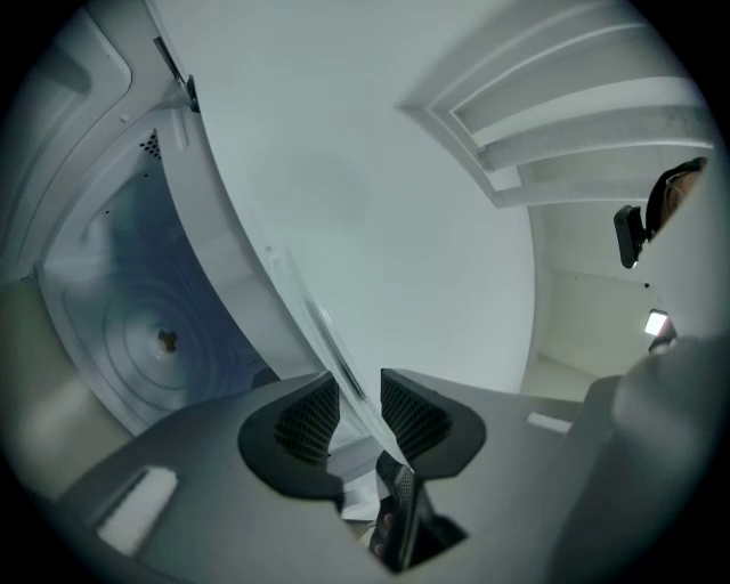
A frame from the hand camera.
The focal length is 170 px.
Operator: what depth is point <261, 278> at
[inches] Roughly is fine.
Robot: It's roughly 3 in from the lens.
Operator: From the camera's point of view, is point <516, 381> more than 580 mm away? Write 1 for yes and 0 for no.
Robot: 1
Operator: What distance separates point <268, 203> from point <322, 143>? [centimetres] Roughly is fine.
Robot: Just about 23 cm.
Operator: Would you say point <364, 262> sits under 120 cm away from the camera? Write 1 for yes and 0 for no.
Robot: 1
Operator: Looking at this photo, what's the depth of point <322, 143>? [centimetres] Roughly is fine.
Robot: Close to 39 cm.
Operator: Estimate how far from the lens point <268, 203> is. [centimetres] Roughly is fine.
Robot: 37 cm, roughly.
